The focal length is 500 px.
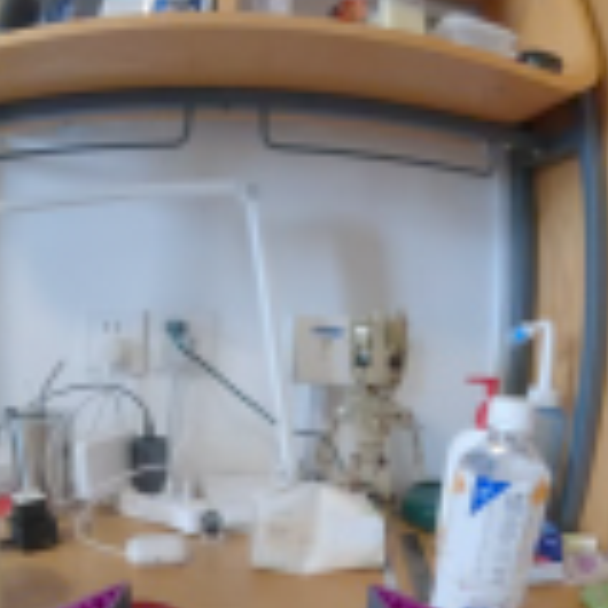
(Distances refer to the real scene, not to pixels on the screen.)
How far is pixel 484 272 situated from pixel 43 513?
0.654 meters

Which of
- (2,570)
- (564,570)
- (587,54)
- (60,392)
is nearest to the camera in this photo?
(2,570)

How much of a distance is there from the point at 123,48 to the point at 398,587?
0.578 metres

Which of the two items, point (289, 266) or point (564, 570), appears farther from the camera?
point (289, 266)

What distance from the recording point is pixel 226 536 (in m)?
0.496

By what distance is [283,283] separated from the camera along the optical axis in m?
0.666

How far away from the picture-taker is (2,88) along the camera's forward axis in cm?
46.0

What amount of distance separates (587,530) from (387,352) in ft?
1.104

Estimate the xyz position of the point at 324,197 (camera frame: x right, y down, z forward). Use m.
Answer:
(0.029, -0.145, 0.673)

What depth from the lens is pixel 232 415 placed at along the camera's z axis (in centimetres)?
65.3

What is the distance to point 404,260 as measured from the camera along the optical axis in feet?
2.262

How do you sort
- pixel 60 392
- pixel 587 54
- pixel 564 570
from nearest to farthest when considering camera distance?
pixel 564 570, pixel 587 54, pixel 60 392

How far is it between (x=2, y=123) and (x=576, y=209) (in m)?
0.717

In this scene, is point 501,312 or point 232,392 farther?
point 501,312

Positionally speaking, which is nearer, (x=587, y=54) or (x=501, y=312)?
(x=587, y=54)

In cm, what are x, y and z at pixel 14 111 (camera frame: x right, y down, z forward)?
(-33.2, -24.9, 49.7)

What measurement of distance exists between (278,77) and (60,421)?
45.4cm

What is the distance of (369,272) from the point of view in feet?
2.239

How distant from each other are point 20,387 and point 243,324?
1.081 feet

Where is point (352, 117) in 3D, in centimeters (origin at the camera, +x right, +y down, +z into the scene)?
(6.1, -22.1, 56.0)

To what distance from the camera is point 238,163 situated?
2.158 ft

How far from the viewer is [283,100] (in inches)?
21.20

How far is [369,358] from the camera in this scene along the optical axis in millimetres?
518
